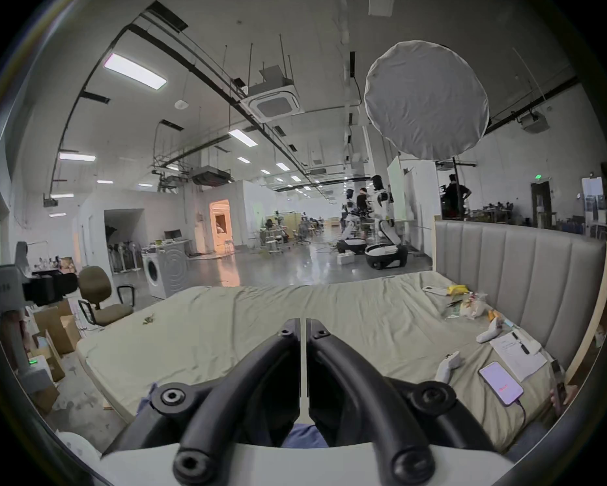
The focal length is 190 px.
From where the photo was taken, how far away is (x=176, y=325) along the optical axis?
0.739 metres

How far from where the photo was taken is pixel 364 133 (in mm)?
5658

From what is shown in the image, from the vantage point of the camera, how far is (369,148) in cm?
556.6

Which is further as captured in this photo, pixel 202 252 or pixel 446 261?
pixel 202 252

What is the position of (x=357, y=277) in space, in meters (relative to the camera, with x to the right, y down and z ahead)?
(0.830, 0.532, 2.757)

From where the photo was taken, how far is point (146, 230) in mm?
5430

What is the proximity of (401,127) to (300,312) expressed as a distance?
1334 mm

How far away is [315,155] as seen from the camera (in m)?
8.158

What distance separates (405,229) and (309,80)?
5.200 metres

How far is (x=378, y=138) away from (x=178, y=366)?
22.871 ft

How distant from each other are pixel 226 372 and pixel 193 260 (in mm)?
7051

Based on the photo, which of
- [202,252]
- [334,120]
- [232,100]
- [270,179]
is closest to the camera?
[232,100]

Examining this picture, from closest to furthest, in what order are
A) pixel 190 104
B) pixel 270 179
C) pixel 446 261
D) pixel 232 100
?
1. pixel 446 261
2. pixel 232 100
3. pixel 190 104
4. pixel 270 179

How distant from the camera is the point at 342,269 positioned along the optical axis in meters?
3.337

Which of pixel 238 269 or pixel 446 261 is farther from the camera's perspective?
pixel 238 269

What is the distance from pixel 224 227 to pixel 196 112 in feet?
16.277

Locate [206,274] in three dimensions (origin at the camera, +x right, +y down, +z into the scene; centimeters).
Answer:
(-237.9, 76.9, 412.5)

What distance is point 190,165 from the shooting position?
671.1 cm

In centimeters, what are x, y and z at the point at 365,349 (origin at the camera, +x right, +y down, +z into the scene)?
(20.8, 35.7, 53.2)

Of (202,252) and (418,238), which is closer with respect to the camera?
(418,238)

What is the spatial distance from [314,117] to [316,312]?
7653mm

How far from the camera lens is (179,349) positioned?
0.554m

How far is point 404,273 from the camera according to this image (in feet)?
8.074
